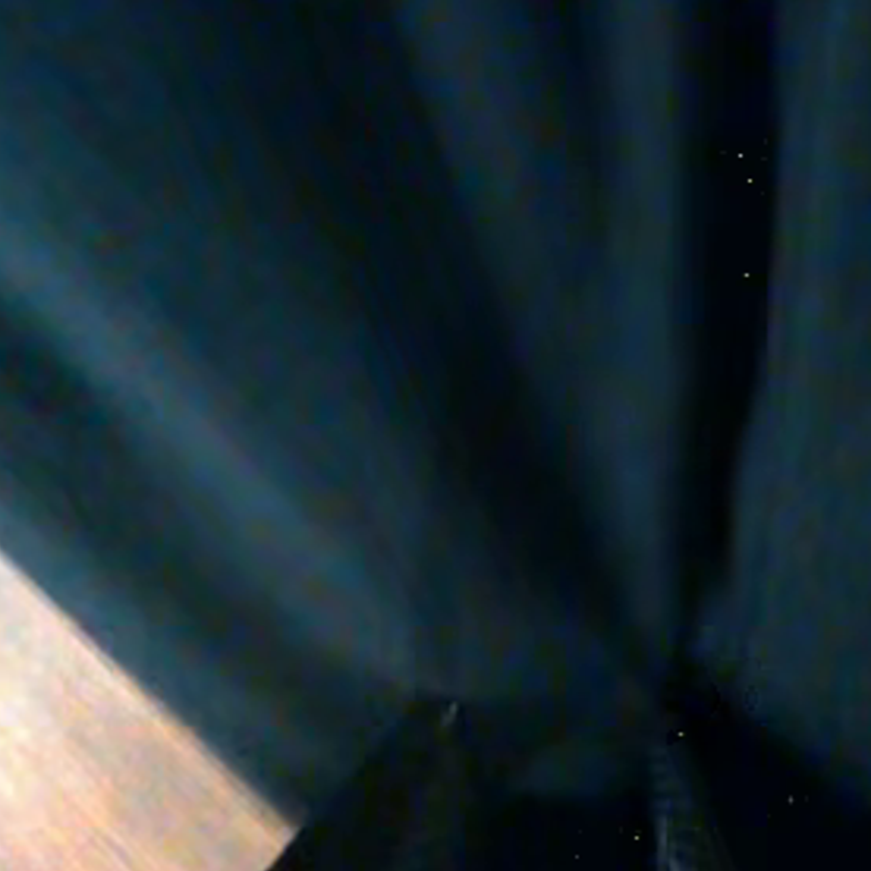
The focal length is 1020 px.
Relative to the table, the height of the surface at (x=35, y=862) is 0.0 inches.
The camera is 3.5 inches above the table.
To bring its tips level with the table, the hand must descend 0.7 inches.
